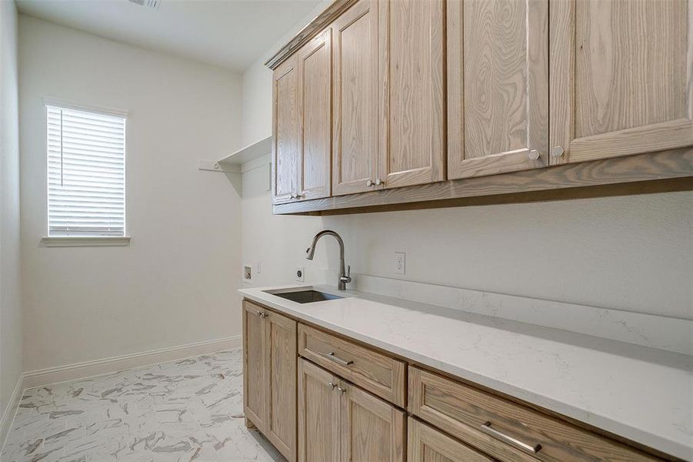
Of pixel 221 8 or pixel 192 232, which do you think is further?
pixel 192 232

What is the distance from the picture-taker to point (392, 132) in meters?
1.53

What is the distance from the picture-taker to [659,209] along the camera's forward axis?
3.51ft

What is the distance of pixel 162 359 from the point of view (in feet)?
11.1

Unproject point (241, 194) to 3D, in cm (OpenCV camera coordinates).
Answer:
(-115, -40, 387)

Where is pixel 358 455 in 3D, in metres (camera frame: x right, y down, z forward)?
(0.04, 0.84, 1.32)

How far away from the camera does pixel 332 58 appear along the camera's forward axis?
1868mm

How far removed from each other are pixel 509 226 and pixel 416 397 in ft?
2.59

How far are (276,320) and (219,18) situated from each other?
2.45 meters

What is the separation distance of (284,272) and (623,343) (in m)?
2.41

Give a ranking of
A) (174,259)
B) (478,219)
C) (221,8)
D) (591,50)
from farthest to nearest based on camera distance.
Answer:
(174,259), (221,8), (478,219), (591,50)

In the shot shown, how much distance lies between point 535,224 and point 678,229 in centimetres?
41

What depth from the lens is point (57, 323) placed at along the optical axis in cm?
292

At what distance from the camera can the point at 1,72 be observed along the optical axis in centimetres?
212

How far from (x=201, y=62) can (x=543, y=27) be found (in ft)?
11.4

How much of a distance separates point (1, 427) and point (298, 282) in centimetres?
194

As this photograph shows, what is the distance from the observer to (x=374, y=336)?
1.23 meters

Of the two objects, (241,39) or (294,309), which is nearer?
(294,309)

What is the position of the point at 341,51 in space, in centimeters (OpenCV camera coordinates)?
(-3, -92, 181)

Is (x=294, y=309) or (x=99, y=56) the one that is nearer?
(x=294, y=309)

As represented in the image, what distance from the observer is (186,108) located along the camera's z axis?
3523 mm

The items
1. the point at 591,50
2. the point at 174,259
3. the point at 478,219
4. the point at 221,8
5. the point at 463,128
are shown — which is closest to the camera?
the point at 591,50

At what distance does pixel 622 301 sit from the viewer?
1141 millimetres
